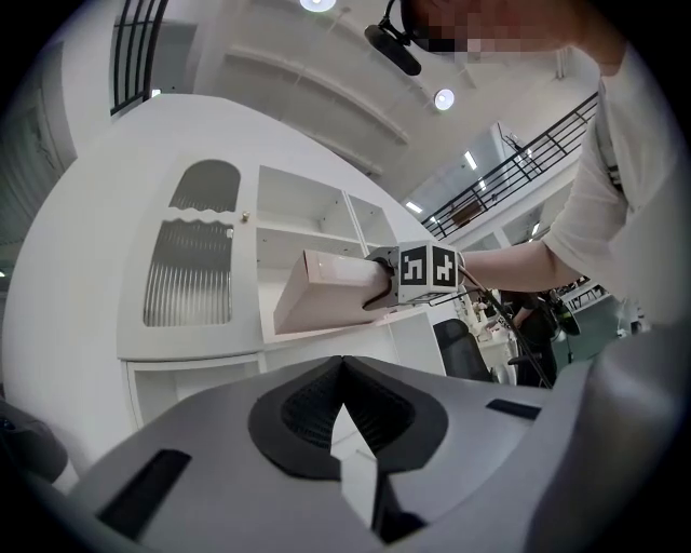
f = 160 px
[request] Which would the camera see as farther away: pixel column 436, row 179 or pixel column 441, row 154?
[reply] pixel column 436, row 179
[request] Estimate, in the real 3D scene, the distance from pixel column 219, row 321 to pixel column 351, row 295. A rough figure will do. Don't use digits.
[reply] twenty-five centimetres
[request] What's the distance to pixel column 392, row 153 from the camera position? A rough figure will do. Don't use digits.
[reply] four hundred twenty-two centimetres
